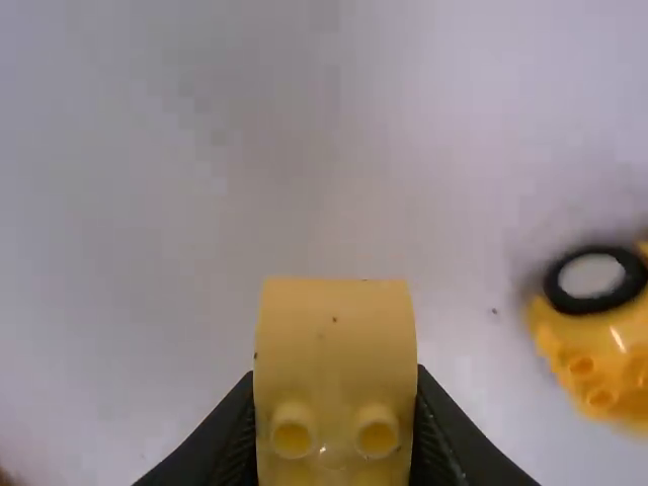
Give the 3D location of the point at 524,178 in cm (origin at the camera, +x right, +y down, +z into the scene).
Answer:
(5.8, -2.1, 11.8)

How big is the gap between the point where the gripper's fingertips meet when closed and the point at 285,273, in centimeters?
5.2

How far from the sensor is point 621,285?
12.2 centimetres

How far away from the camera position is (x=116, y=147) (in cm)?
12.1

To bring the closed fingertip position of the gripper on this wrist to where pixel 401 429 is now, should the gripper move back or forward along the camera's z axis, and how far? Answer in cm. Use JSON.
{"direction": "back", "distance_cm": 1.9}

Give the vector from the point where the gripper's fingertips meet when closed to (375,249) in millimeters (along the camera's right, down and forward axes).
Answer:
(14, -34, 37)

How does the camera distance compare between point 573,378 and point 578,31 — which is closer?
point 578,31

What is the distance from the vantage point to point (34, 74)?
0.368ft

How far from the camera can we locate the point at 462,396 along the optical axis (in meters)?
0.159

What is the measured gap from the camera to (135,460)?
0.188 meters

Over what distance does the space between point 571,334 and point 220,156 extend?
12.0 centimetres

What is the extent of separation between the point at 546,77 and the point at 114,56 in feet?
0.390

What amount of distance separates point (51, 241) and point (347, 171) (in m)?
0.106

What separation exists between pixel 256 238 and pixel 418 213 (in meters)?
0.053

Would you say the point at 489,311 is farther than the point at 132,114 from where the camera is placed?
Yes

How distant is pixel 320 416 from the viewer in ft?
0.242

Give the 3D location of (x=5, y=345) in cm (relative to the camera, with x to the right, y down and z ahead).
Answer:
(-13.3, 4.0, 16.0)

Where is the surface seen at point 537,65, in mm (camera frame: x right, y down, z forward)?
(55, -49, 105)

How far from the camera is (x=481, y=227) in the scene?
4.96 inches

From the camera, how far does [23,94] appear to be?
115 mm

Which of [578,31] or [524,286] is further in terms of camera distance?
[524,286]

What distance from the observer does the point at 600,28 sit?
100 mm

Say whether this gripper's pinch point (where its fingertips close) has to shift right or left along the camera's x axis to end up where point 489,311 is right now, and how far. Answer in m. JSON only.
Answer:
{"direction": "right", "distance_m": 0.055}

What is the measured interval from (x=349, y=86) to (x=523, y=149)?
5.4 cm

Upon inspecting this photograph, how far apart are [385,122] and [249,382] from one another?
7.8 centimetres
